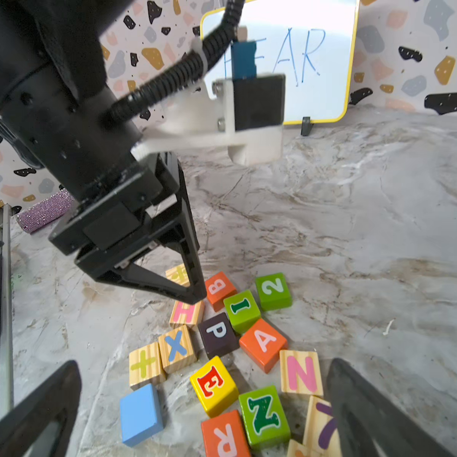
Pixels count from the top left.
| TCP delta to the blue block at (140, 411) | left: 2 inches, down: 5 inches, forward: 2 inches |
